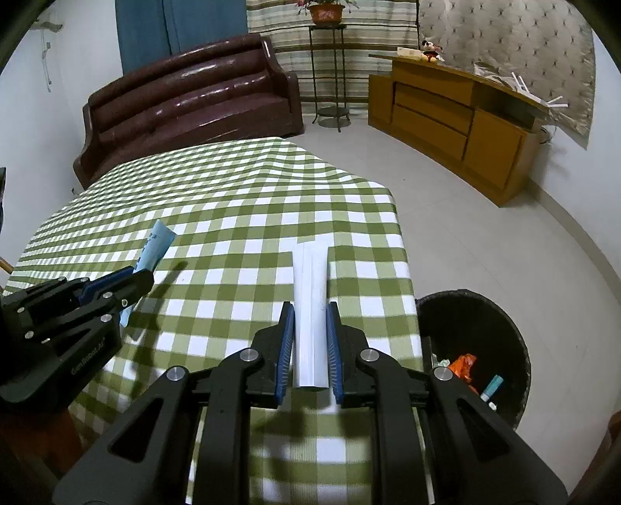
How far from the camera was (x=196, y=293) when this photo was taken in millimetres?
162

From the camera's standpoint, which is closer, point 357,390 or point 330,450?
point 357,390

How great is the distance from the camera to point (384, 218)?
0.195 metres

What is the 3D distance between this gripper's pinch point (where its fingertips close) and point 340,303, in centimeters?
2.3

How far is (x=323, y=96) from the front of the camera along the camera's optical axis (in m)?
1.764

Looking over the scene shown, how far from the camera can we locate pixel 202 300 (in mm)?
158

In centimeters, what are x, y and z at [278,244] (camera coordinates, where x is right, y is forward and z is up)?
(-2.5, 18.5, 0.6)

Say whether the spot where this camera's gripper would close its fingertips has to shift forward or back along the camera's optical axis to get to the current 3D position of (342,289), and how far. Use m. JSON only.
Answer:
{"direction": "forward", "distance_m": 0.020}

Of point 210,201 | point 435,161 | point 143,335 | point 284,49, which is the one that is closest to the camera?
point 143,335

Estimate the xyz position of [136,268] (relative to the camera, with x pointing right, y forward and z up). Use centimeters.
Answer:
(-12.8, 14.3, -1.2)

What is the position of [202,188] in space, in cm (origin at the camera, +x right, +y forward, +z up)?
(-14.0, 28.0, 8.2)

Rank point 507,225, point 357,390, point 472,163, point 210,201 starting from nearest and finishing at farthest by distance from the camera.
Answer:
point 357,390
point 210,201
point 507,225
point 472,163

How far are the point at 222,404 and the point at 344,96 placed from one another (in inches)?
87.57

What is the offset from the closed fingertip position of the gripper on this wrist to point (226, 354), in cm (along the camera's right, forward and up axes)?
(-5.2, 0.1, -2.5)

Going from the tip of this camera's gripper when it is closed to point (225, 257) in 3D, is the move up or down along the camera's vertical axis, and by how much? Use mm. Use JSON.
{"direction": "up", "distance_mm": 32}

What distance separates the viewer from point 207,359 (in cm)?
12.8

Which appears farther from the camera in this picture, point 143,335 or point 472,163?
point 472,163

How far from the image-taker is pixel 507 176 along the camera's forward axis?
2.953 ft

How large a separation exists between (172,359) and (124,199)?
323mm

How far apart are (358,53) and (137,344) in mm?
2236

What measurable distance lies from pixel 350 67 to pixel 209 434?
2.240 m

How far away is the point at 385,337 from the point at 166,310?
153mm

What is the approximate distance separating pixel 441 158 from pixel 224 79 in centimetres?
183.3

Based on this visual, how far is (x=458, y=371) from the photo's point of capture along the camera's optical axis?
24.3cm

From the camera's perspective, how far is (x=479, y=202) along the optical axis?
1.082m

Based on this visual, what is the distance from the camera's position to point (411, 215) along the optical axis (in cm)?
104.4

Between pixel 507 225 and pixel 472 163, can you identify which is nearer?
pixel 507 225
